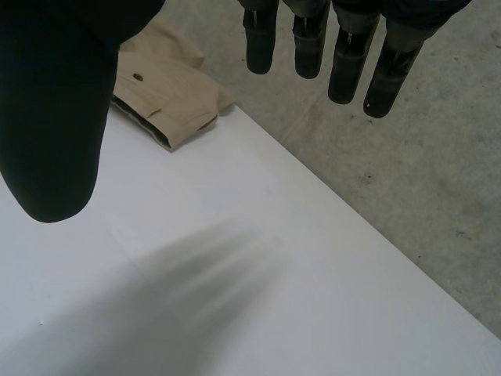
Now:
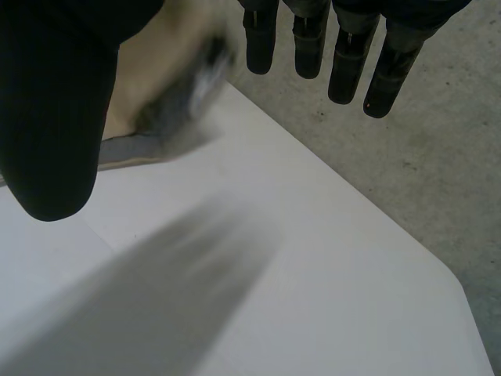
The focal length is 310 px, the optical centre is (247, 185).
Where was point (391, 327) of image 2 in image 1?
out of view
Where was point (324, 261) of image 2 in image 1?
[380, 342]
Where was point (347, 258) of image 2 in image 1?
[403, 339]
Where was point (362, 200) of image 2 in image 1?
[411, 267]
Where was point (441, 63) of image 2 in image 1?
[497, 134]
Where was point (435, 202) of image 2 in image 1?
[494, 276]
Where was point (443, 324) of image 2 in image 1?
out of view
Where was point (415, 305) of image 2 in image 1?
out of view
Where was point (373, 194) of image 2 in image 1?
[423, 261]
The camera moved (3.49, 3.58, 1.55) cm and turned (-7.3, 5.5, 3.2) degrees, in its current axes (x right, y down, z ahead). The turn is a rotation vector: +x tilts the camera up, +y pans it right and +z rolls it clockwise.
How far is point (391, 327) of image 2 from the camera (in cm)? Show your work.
Match in image 1: out of view, so can't triangulate
Depth by eye ≈ 35.9 cm
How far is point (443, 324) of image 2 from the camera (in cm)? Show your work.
Match in image 1: out of view, so can't triangulate
Depth by eye ≈ 44.1 cm
